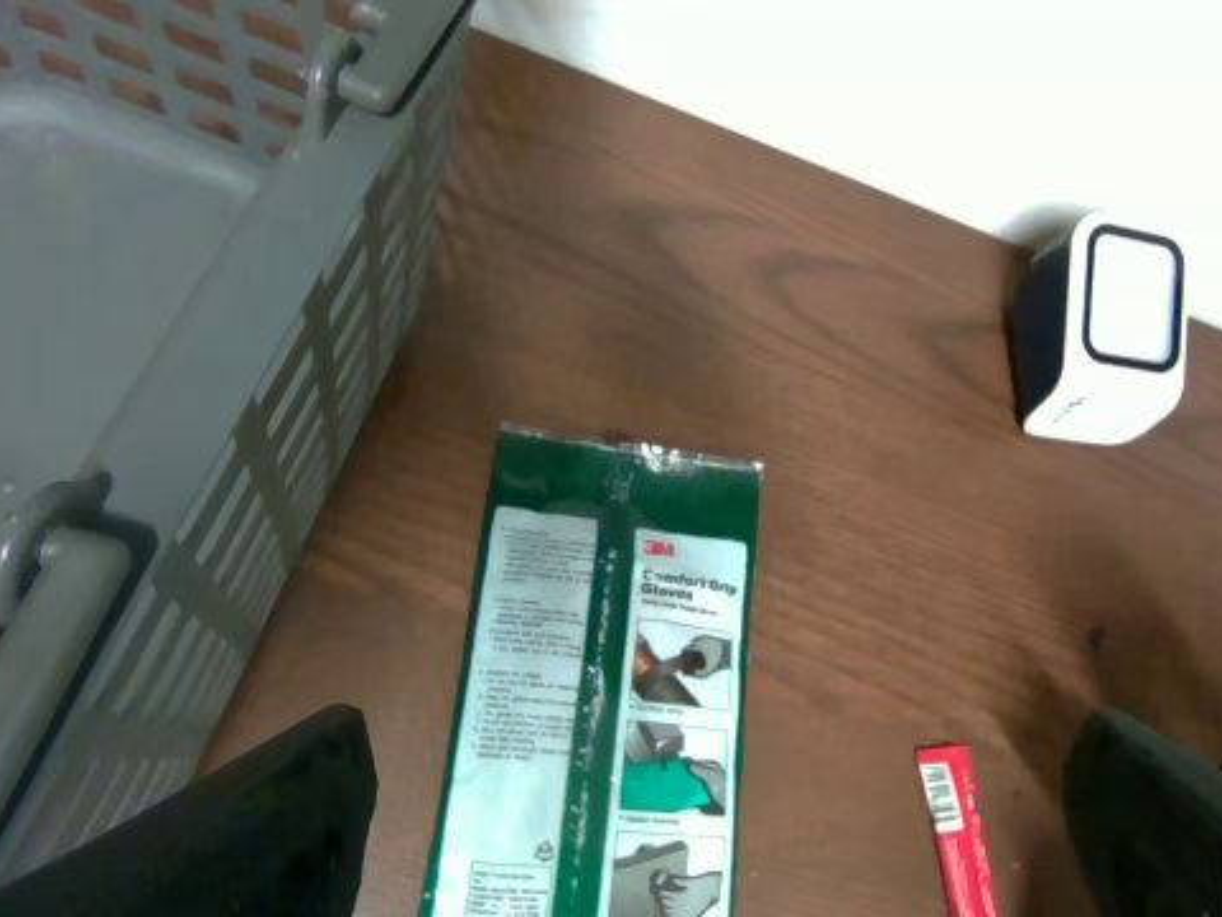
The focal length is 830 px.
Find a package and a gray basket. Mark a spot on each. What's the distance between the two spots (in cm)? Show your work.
Package: at (586, 818), depth ≈ 37.8 cm
Gray basket: at (166, 154), depth ≈ 41.7 cm
Gap across the image ≈ 38.9 cm
Depth gap = 41.7 - 37.8 = 3.9 cm
Straight-line distance = sqrt(gap across the image^2 + depth gap^2) = sqrt(38.9^2 + 3.9^2) = 39.1 cm
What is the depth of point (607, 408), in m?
0.456
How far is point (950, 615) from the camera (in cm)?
47.2
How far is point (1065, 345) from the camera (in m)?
0.487
